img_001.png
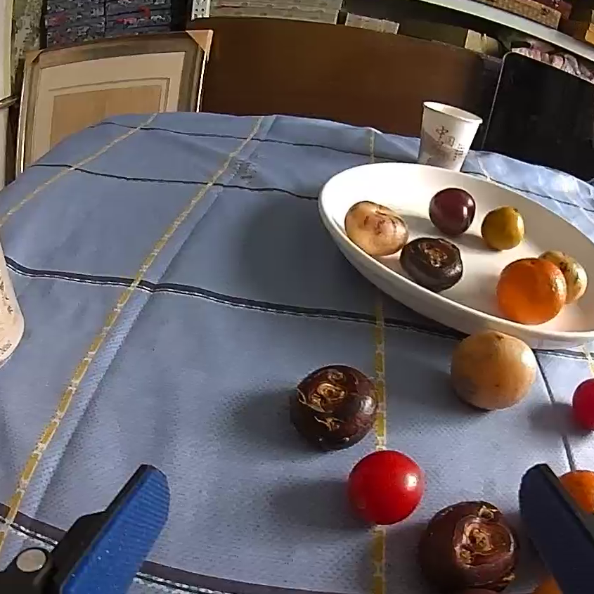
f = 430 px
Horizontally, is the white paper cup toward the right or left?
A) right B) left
A

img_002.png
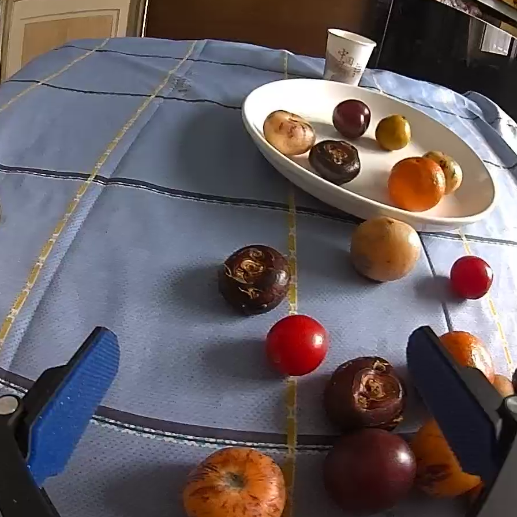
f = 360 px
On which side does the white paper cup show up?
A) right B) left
A

